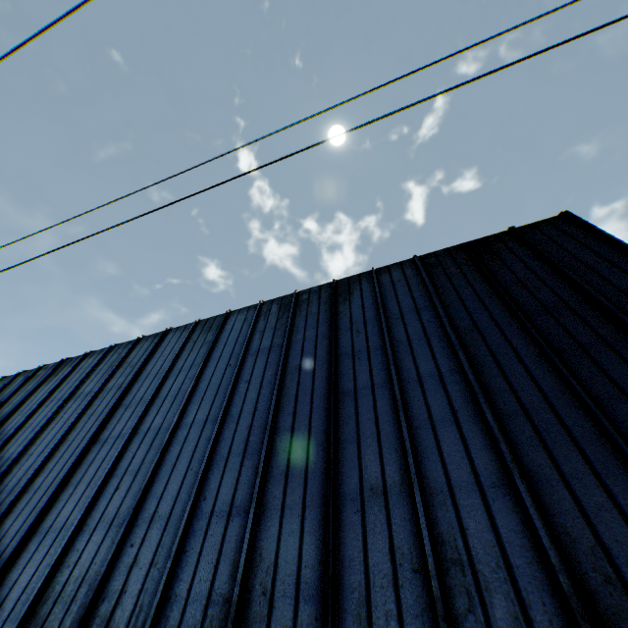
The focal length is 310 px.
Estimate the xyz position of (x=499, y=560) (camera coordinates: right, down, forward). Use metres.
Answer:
(2.38, 3.16, 4.02)

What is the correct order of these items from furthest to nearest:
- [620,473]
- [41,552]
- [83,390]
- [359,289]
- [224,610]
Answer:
[83,390] > [359,289] > [41,552] > [224,610] > [620,473]

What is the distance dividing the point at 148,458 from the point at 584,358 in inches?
376

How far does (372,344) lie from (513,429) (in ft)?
11.5

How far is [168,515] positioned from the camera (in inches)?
246

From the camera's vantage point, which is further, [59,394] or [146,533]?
[59,394]

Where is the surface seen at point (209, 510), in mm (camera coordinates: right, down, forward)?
(-2001, 3767, 6012)

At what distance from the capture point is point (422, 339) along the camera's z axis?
7.50 meters

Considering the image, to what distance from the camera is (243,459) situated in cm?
664

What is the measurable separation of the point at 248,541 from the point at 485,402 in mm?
4749

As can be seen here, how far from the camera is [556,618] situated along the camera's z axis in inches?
137

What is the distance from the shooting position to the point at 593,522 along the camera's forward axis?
13.1 ft

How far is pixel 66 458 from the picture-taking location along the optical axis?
28.9ft

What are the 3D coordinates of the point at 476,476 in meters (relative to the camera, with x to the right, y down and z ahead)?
(2.51, 2.51, 4.85)

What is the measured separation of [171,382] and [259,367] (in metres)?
3.21

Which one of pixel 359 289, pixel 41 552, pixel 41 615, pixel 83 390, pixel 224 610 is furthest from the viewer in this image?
pixel 83 390

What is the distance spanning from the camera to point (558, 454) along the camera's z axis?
468 centimetres

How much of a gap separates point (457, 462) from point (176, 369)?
28.6 ft

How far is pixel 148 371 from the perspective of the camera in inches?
432

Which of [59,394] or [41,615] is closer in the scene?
[41,615]

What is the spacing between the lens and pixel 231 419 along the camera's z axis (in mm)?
7699

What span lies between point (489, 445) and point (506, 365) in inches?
70.4

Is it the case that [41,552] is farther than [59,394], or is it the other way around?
[59,394]
